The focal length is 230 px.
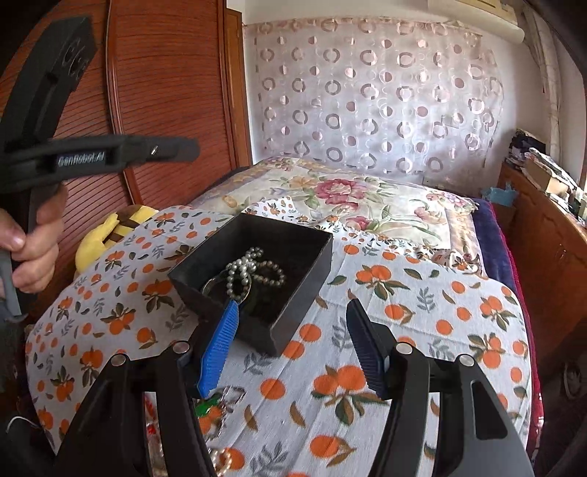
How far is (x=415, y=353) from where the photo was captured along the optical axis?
0.070 metres

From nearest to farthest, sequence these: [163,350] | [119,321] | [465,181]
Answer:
[163,350], [119,321], [465,181]

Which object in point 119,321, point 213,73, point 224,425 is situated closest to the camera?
point 224,425

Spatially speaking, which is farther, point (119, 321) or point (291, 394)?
point (119, 321)

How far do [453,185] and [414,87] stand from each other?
3.012 ft

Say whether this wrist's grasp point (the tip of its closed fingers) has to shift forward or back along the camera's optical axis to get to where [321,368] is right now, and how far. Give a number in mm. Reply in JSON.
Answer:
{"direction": "forward", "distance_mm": 48}

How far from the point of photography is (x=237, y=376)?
0.571 ft

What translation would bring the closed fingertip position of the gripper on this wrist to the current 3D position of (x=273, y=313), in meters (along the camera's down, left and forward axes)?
(0.032, 0.020, 0.097)

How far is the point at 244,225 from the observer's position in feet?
0.942

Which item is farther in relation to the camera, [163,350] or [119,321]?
[119,321]

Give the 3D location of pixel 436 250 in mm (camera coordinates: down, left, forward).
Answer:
(11, -510, 681)

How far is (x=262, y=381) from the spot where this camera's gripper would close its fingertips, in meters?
0.093

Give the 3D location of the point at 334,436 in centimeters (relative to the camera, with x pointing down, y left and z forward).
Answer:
(14.5, -3.2, 12.7)

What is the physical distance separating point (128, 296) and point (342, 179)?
1175 mm

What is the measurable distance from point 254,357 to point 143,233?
13.54 inches

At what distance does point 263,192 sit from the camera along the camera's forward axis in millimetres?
1066

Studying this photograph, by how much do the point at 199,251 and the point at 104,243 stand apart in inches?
20.18

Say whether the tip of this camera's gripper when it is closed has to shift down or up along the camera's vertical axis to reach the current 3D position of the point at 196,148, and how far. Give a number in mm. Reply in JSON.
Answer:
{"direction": "up", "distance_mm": 111}

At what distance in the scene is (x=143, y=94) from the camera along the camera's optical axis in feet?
2.077

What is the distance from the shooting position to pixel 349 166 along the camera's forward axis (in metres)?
1.966

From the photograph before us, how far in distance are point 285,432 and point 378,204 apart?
996 millimetres

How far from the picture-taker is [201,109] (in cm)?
96.5

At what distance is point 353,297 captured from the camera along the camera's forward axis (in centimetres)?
23.9

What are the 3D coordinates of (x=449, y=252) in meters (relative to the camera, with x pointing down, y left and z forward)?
(0.017, -0.518, 0.617)

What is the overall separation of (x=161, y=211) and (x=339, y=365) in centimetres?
46.3

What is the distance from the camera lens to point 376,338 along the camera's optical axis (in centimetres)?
8.3

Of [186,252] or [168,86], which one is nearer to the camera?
[186,252]
